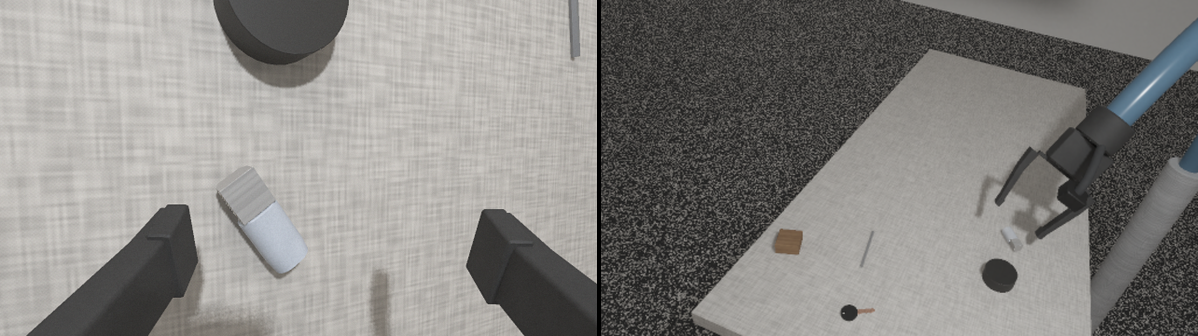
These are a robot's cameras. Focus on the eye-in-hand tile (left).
The gap between the jaw tips and the plug is about 4.3 centimeters.
